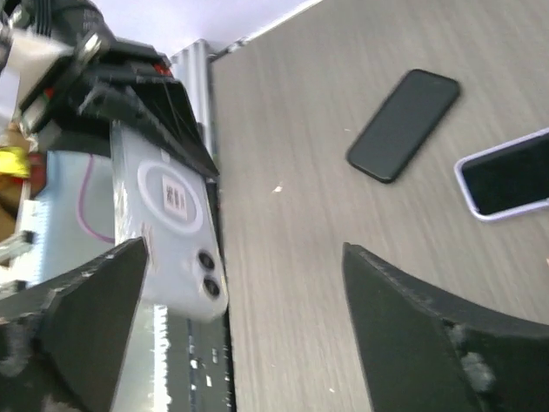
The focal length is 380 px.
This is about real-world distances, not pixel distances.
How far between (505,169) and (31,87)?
1.430 feet

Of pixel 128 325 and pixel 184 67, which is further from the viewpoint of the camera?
pixel 184 67

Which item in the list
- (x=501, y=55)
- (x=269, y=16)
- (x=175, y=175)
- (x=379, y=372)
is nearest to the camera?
(x=379, y=372)

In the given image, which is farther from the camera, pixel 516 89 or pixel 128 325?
pixel 516 89

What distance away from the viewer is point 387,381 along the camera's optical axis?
9.7 cm

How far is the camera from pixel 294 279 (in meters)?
0.49

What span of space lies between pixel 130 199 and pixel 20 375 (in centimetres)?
14.9

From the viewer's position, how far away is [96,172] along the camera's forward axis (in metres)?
0.79

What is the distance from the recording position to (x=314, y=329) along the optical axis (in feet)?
1.50

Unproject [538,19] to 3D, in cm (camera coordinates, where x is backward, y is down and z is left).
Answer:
(-45.8, -21.8, -30.7)

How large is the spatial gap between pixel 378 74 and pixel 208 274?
0.43 meters

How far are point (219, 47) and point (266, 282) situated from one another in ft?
1.71

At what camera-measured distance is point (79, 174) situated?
0.82 m

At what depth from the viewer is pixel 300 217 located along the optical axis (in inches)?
20.44

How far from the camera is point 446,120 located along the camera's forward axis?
46.8 centimetres

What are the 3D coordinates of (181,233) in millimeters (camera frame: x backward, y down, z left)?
(-221, 17, 56)

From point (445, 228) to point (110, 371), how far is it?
1.311 ft

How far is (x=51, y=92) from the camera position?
0.678ft

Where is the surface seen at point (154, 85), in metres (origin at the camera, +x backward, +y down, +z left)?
(-0.259, -0.084, 0.084)

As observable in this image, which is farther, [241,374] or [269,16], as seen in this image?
[269,16]

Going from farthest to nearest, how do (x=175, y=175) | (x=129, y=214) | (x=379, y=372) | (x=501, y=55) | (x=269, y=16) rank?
(x=269, y=16) → (x=501, y=55) → (x=175, y=175) → (x=129, y=214) → (x=379, y=372)

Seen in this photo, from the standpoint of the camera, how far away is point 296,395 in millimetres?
441
